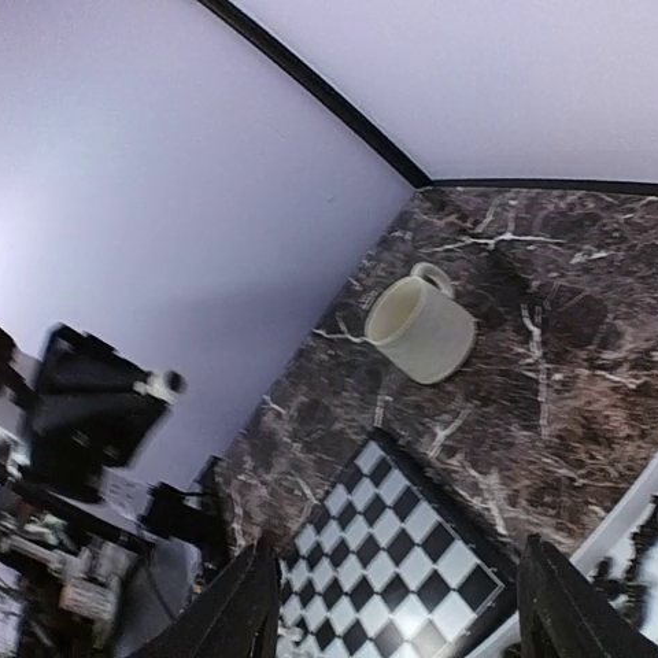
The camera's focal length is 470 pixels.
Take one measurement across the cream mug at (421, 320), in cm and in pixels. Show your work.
Actual size ≈ 12.3 cm
Endpoints: (386, 290), (465, 358)
Size in the image = sqrt((465 - 386)^2 + (358 - 290)^2) = 104 px
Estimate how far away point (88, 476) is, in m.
0.23
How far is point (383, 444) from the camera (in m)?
0.51
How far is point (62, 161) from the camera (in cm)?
65.1
